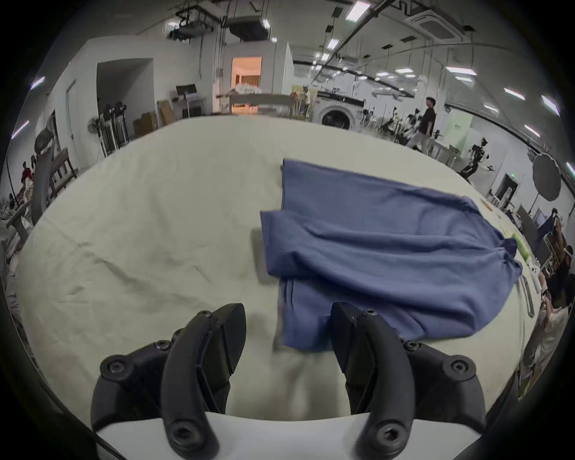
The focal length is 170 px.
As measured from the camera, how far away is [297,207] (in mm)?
214

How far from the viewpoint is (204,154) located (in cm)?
30.9

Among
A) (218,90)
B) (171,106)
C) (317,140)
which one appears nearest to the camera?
(317,140)

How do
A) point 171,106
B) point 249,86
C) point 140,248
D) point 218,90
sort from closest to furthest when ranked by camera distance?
point 140,248
point 249,86
point 171,106
point 218,90

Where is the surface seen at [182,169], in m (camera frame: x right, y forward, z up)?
(-0.191, 0.255, 0.111)

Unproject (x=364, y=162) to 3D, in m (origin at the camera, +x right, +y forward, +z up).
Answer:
(0.195, 0.386, 0.175)

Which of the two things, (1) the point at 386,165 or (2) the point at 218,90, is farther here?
(2) the point at 218,90

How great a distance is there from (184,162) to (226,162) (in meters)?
0.09

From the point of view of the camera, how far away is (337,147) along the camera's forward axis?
1.485ft

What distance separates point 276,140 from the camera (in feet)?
1.38

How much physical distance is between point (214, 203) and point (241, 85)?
2164 millimetres

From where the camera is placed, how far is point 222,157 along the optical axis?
30.1cm

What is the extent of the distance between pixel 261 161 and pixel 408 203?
27.9 cm

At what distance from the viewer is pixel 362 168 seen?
0.35 metres

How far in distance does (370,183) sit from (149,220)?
32.6 centimetres

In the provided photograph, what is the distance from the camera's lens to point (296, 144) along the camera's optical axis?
411 mm

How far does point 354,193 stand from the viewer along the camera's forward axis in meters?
0.25

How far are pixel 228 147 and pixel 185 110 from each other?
5951 millimetres

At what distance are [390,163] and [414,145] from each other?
194.35 inches

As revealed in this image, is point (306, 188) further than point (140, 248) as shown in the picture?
Yes

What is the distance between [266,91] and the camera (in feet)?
16.05

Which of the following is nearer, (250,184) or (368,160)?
(250,184)

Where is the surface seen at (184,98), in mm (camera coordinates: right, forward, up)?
(-3220, 3539, 4081)
